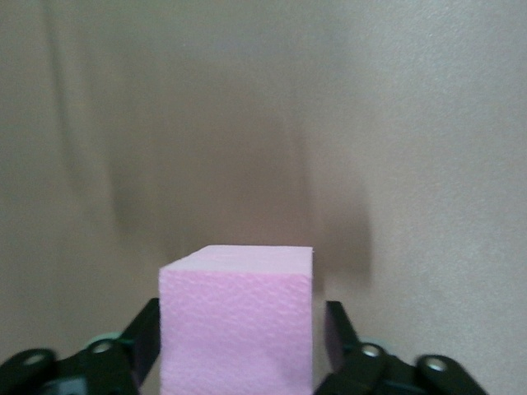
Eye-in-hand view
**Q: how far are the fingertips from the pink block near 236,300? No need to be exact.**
6 cm

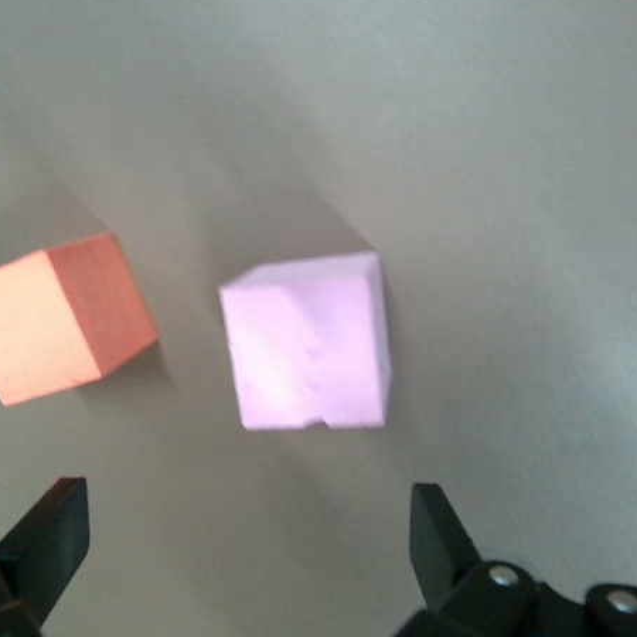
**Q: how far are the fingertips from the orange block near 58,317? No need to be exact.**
13 cm

